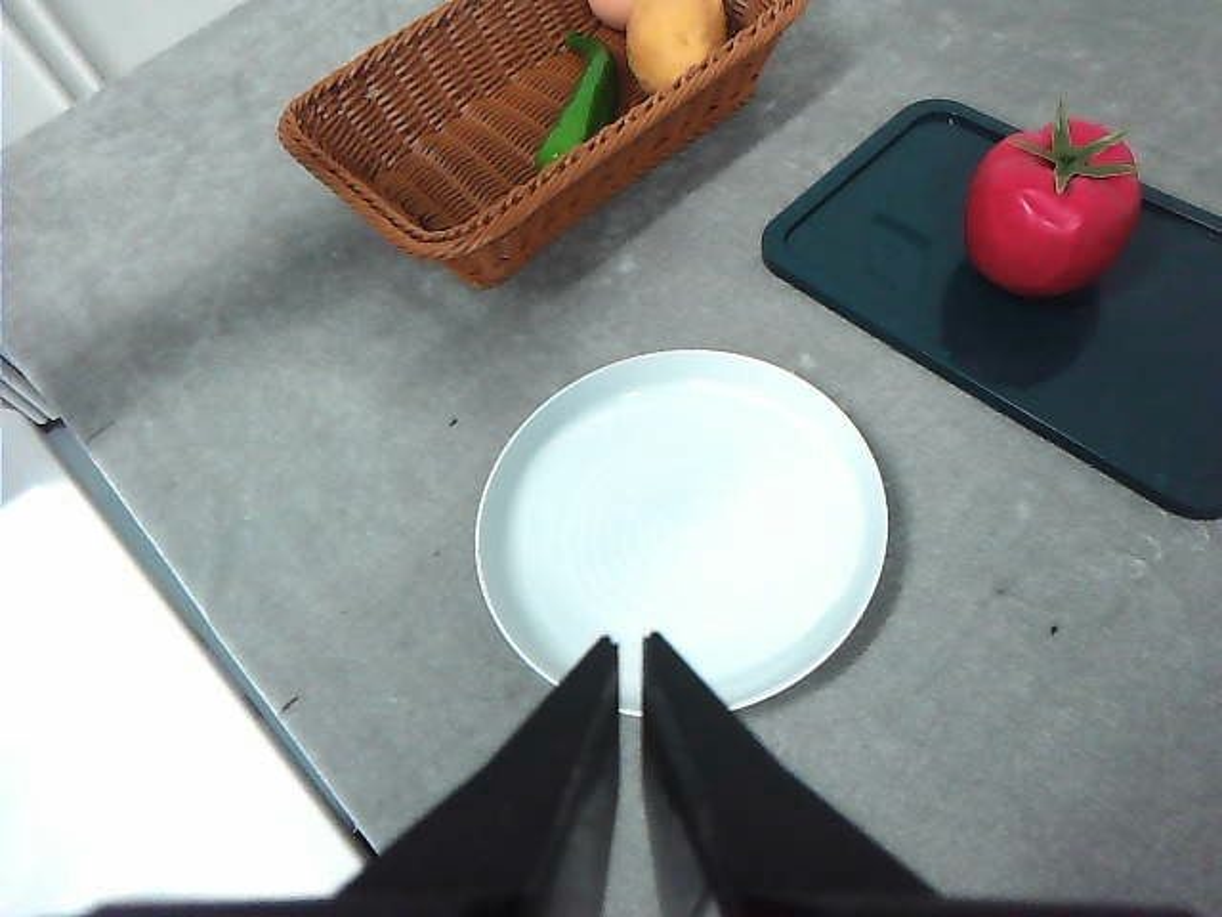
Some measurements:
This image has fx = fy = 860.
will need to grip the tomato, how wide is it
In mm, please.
The real-world width of the tomato is close to 75 mm.
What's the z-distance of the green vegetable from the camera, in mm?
The green vegetable has a depth from the camera of 513 mm.
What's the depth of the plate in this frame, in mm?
The camera depth at the plate is 403 mm.
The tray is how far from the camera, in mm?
From the look of it, the tray is 401 mm from the camera.
